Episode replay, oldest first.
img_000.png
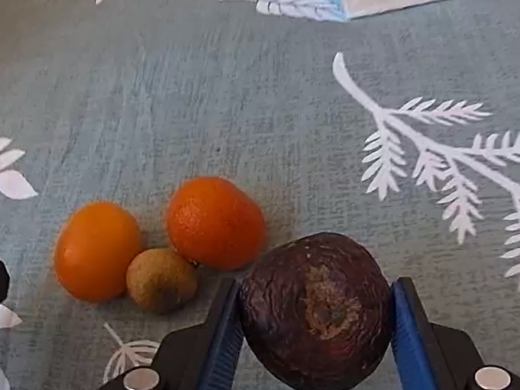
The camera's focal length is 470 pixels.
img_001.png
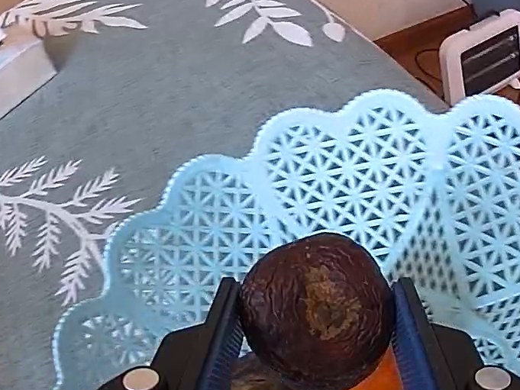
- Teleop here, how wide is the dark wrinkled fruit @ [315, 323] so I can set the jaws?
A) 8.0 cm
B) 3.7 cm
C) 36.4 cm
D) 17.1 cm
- B)
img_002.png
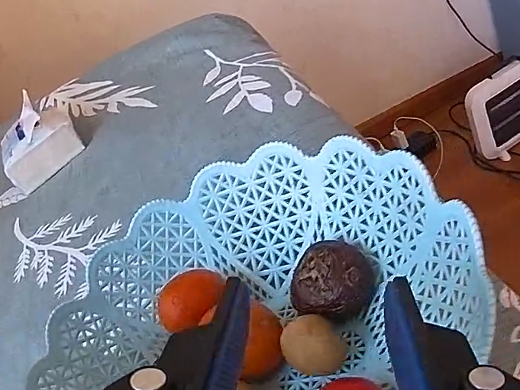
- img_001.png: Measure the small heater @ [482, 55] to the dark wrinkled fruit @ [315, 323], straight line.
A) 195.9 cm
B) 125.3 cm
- B)
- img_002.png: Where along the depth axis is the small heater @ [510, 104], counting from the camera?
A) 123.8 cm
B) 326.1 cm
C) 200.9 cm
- A)
